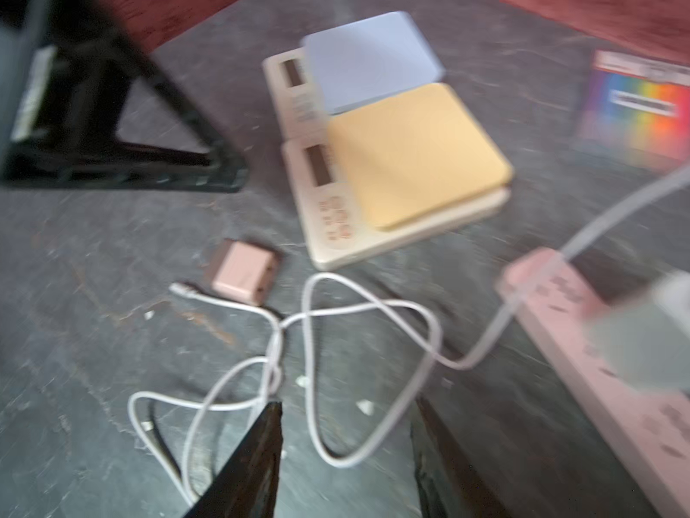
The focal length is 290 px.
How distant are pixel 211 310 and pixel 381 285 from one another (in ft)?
0.467

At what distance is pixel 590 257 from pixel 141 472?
0.364 meters

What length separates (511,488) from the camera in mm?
181

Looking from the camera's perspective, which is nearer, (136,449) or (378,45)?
(136,449)

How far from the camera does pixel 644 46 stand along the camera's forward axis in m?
0.302

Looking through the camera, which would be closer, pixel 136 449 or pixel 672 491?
pixel 672 491

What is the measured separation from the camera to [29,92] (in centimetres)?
9.1

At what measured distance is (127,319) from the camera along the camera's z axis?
0.245 metres

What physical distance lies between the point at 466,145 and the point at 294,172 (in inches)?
5.97

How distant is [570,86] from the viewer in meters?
0.308

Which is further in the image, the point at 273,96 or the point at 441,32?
the point at 441,32

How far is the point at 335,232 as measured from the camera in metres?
0.239

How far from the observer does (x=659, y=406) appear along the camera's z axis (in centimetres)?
16.8

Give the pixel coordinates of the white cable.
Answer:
(364,310)

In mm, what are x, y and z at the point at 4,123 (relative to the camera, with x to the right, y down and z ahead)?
(-106, -39, 88)

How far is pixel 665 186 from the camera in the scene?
25.2 centimetres

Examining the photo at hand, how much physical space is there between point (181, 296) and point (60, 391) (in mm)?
108

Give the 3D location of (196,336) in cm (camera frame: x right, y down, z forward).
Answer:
(-12.0, 5.8, 23.5)
